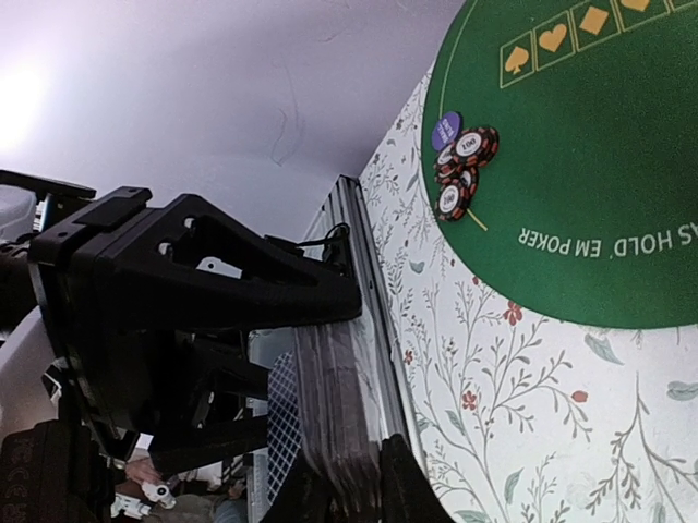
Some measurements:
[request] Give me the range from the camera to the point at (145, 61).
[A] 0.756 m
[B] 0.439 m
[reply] [B]
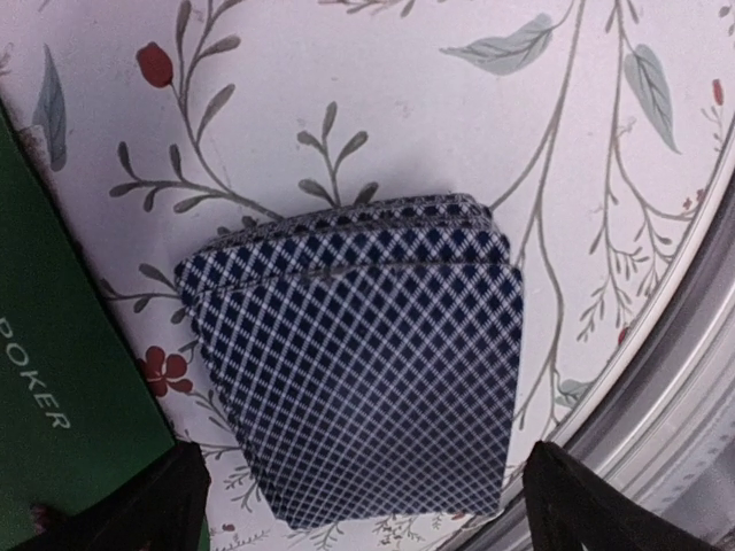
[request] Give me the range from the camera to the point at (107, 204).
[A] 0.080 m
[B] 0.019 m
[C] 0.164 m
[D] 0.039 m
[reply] [A]
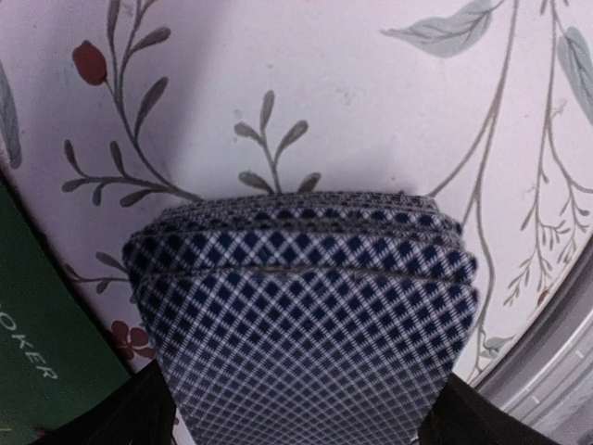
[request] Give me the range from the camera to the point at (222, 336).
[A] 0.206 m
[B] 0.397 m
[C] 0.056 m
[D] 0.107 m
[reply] [C]
